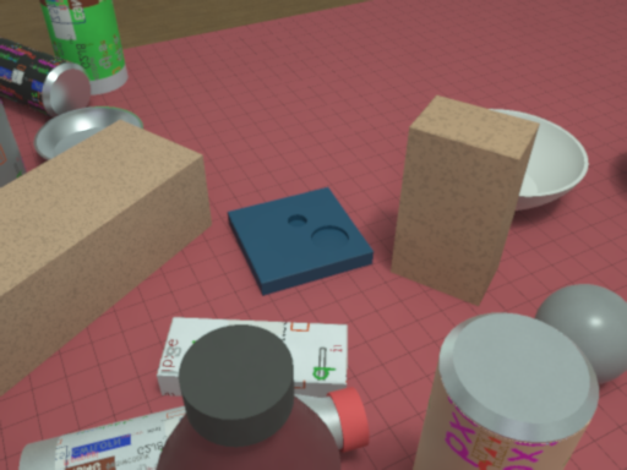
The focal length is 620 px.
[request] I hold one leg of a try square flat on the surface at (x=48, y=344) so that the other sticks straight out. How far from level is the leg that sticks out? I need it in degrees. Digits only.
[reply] 0
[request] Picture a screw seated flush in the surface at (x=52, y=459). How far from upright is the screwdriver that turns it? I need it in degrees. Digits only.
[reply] 7
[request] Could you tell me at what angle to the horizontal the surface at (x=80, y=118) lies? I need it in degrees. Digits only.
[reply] 57
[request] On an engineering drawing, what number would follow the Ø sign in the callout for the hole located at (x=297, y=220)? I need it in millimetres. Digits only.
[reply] 14
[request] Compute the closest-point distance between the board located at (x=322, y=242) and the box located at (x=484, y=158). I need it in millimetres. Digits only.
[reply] 14
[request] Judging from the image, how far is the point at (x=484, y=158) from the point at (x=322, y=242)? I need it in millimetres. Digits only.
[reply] 140
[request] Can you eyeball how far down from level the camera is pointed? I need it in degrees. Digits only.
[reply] 42
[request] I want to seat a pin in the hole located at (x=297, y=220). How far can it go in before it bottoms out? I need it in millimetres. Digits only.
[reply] 6
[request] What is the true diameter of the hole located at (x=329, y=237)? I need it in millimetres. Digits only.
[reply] 27
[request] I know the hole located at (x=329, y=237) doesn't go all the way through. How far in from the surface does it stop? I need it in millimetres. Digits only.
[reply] 4
